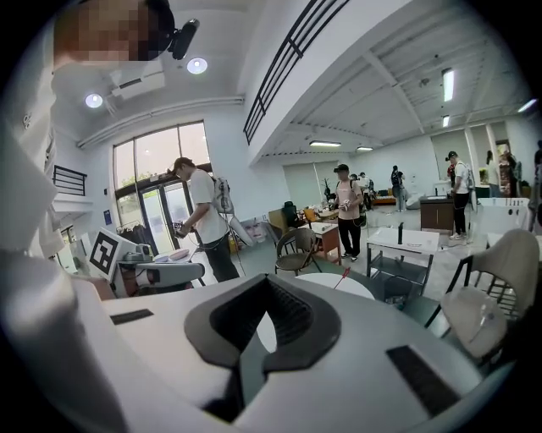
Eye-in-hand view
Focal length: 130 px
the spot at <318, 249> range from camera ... 2.47 metres
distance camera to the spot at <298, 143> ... 3.66 metres
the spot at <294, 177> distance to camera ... 4.95 metres
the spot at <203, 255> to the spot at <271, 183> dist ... 3.25 metres
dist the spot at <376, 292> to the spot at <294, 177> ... 4.56 metres
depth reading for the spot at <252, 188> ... 4.19 metres
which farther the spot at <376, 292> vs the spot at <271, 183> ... the spot at <271, 183>
